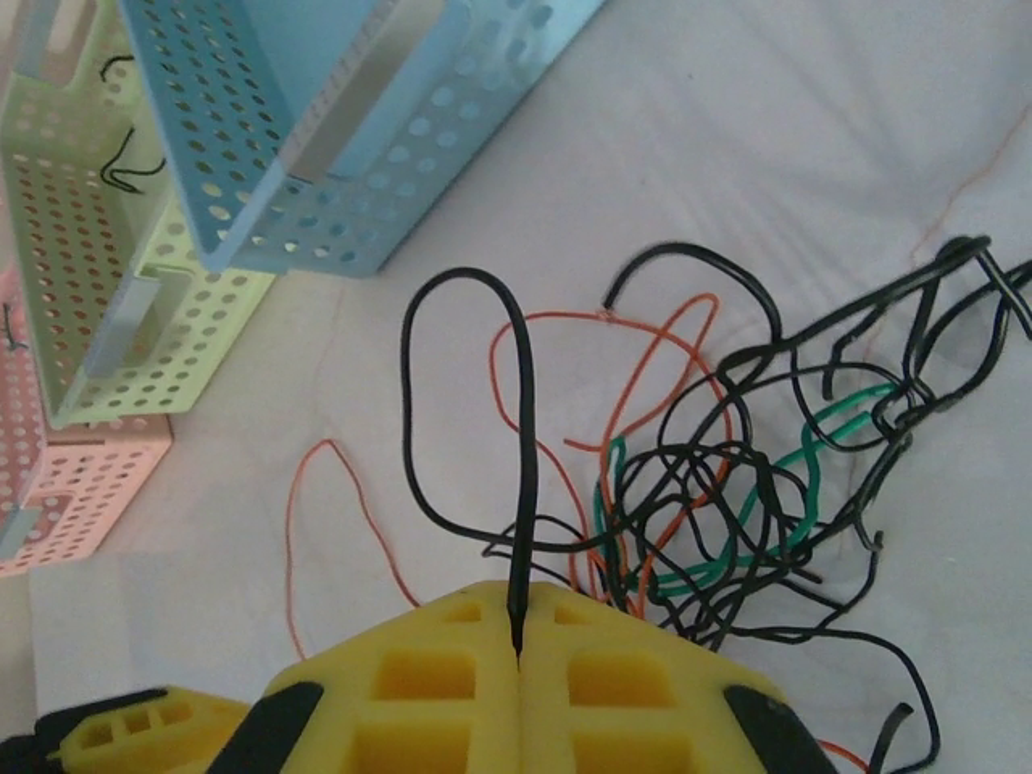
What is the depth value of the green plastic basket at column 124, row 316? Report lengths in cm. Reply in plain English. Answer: Its depth is about 32.6 centimetres.
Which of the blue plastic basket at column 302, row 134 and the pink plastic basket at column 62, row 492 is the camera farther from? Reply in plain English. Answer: The pink plastic basket, by depth.
